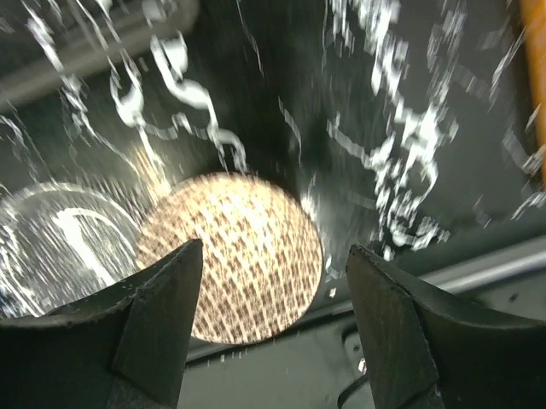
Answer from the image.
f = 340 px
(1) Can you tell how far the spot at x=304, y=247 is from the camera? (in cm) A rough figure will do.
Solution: 20 cm, roughly.
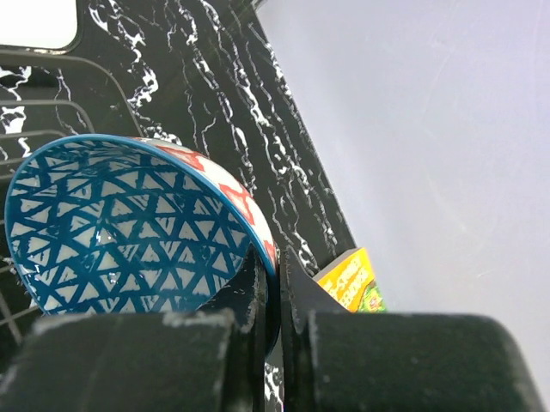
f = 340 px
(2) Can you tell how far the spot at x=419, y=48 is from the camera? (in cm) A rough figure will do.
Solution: 47 cm, roughly.
